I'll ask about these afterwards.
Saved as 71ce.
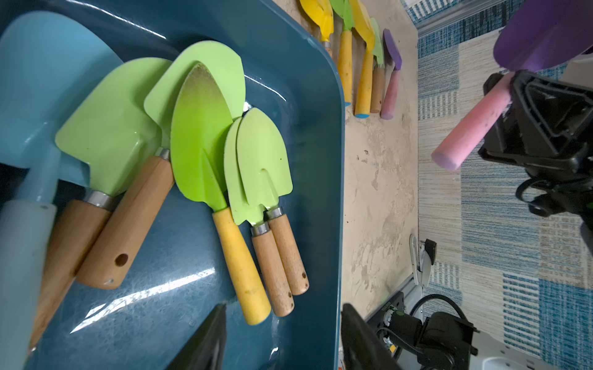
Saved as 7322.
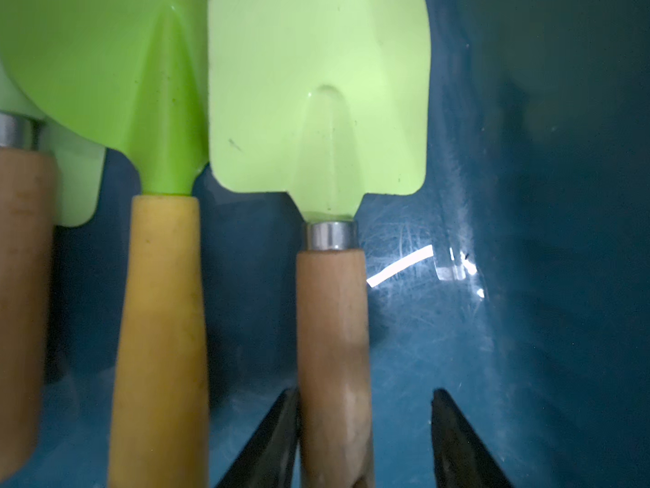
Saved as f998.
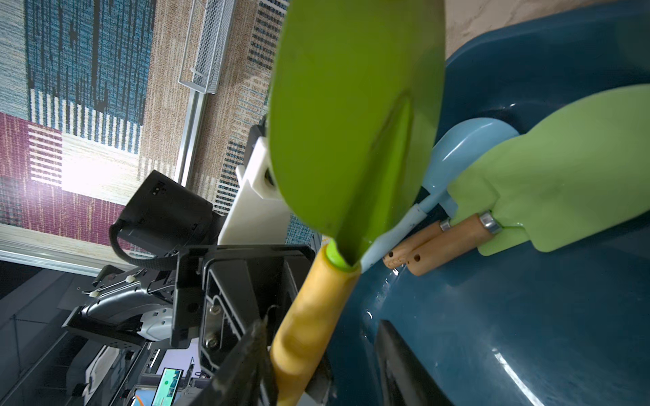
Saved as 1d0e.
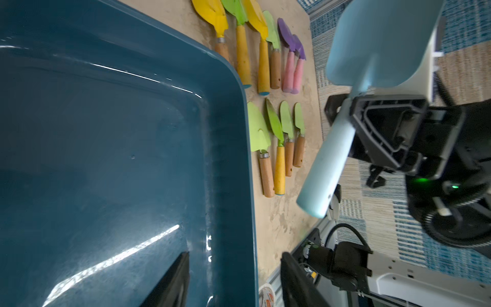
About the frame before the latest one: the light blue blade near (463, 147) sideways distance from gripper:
13.4cm right
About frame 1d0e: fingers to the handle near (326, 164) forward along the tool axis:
6.9cm
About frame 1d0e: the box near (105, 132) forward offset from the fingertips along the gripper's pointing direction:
9.7cm
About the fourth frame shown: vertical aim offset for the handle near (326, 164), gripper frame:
0.7cm up
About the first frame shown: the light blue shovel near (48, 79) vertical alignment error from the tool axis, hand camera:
8.3cm up
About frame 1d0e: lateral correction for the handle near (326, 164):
right
